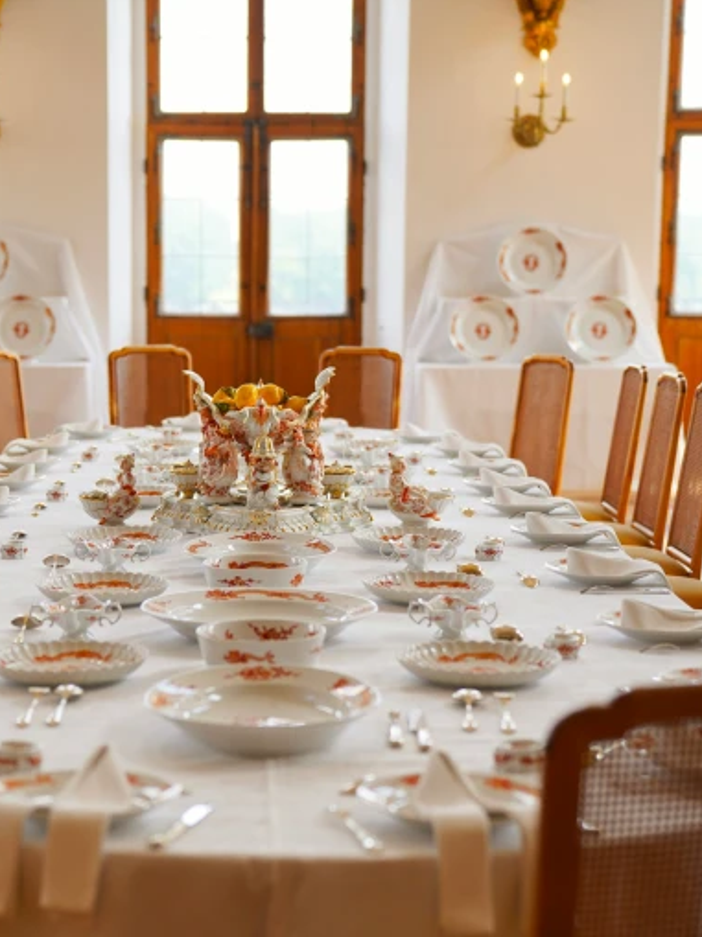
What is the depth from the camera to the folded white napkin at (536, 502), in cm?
364.1
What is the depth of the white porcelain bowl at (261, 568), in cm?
268.4
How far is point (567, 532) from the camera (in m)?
3.18
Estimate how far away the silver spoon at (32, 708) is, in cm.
193.3
